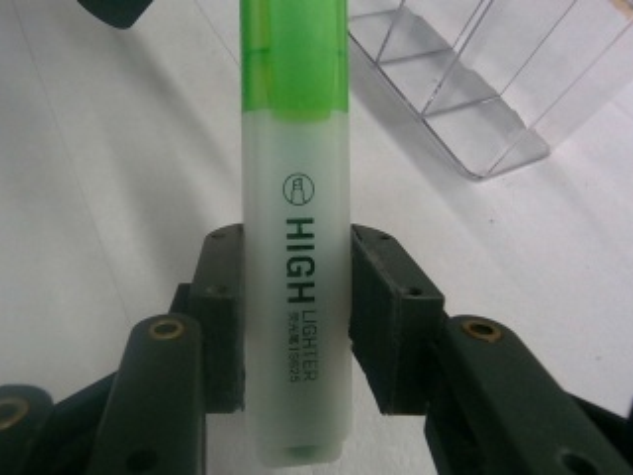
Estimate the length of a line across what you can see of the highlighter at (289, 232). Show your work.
Actual span ≈ 2.0 cm
Opposite edges: (243, 233), (348, 232)
Apparent span = √((348 - 243)² + (233 - 232)²) = 105 px
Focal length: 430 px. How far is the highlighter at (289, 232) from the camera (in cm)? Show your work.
Depth = focal length · actual span / apparent span = 430 · 2.0 / 105 = 8.2 cm
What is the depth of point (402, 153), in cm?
20.3
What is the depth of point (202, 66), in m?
0.214
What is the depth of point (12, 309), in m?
0.140
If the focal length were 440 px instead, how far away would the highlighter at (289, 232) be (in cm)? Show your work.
Depth = focal length · actual span / apparent span = 440 · 2.0 / 105 = 8.4 cm
